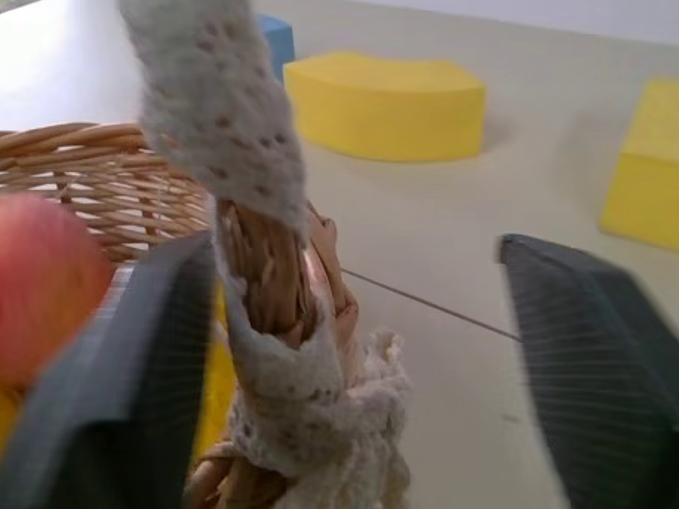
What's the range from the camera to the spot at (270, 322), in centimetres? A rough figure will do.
8
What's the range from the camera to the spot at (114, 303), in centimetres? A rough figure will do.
7
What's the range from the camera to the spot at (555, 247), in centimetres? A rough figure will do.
9
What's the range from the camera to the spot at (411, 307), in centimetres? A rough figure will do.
27
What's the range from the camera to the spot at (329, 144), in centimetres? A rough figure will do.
39
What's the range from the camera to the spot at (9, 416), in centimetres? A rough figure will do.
18
